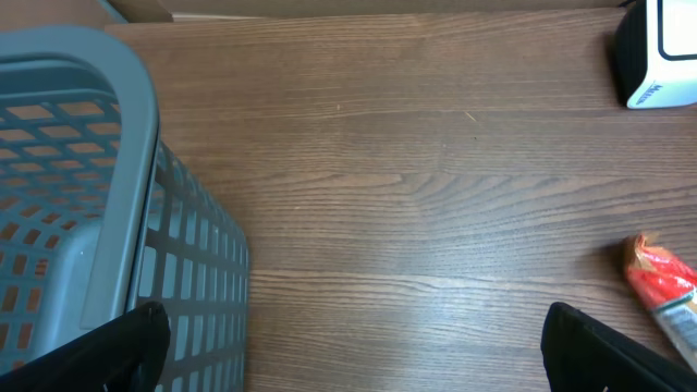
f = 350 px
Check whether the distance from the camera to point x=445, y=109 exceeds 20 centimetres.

yes

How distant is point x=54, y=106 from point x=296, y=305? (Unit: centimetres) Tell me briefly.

Roughly 28.7 centimetres in a straight line.

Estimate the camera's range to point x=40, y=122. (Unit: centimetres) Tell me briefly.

About 24.7 centimetres.

